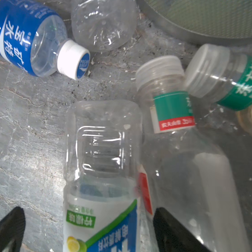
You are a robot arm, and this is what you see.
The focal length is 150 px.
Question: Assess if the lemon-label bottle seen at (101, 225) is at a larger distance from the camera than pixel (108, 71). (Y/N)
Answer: N.

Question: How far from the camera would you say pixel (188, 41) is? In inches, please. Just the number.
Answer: 7.4

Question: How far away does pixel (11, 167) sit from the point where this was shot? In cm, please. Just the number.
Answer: 16.4

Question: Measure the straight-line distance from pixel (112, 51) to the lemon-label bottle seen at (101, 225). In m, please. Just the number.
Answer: 0.169

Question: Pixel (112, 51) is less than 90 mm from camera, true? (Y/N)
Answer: N.

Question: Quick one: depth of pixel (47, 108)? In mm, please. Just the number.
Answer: 173

